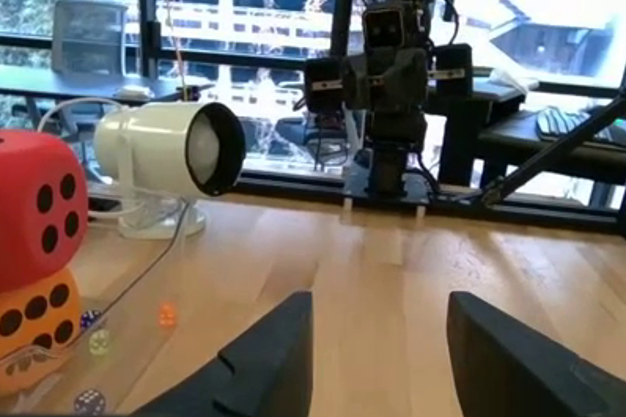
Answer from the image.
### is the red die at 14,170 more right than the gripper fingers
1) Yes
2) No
2)

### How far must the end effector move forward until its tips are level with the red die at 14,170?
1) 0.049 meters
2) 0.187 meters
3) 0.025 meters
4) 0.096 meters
2)

